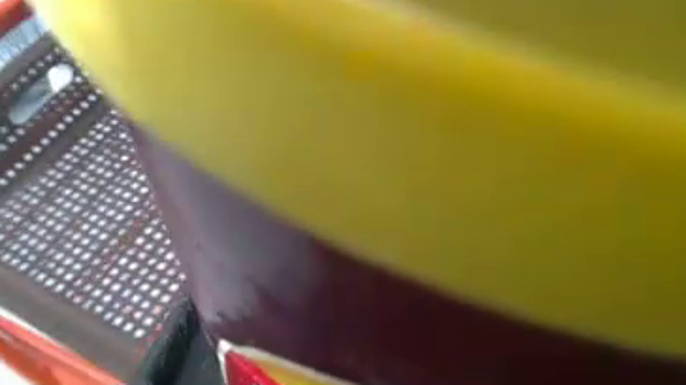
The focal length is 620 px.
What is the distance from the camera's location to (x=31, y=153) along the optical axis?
54.6cm

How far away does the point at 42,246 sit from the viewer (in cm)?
50.6

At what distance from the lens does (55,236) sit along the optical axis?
512mm

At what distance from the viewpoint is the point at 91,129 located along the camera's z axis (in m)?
0.58

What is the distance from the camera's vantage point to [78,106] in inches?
22.71

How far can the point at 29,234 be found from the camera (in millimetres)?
511

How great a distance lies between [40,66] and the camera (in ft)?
1.80

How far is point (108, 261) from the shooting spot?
502 mm

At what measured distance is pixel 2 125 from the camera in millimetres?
526
